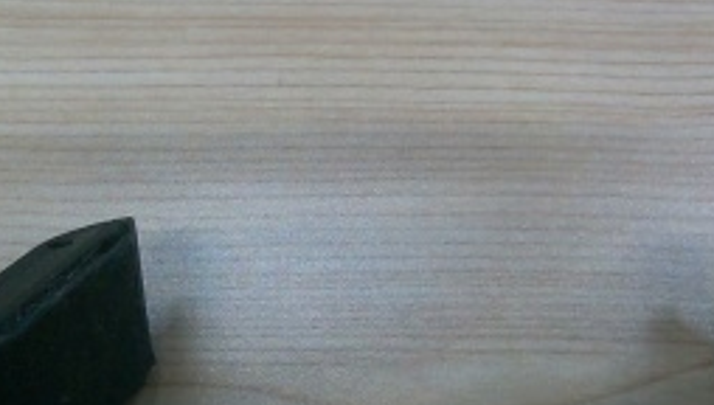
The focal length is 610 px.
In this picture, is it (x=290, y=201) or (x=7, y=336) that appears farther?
(x=290, y=201)

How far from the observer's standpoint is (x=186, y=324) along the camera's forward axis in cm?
12.9

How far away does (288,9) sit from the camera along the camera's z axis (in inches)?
6.23

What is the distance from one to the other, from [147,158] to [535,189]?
0.090 meters

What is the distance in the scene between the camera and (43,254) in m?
0.081

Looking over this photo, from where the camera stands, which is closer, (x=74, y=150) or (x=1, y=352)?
(x=1, y=352)

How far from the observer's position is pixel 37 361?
0.227 ft

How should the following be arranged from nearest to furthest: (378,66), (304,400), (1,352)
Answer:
(1,352) → (304,400) → (378,66)

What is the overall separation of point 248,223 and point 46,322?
0.224 feet

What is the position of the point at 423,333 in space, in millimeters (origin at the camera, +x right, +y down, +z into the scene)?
(14, 28, 129)

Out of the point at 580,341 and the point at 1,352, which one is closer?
the point at 1,352

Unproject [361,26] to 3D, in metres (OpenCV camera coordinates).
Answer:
(0.001, -0.045, 0.157)

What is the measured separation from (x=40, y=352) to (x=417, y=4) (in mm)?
124

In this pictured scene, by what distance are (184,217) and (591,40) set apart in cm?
11.0

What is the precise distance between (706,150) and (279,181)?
0.337ft

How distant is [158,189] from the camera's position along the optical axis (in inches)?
5.51

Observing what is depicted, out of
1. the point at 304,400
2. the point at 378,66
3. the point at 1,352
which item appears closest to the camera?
the point at 1,352

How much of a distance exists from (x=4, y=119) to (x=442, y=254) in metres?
0.108

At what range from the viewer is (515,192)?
140 millimetres

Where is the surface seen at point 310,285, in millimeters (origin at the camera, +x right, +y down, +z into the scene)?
(-10, 18, 132)

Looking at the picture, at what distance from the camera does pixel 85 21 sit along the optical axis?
157 mm

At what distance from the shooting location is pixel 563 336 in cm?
12.8

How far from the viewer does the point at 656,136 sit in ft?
0.478
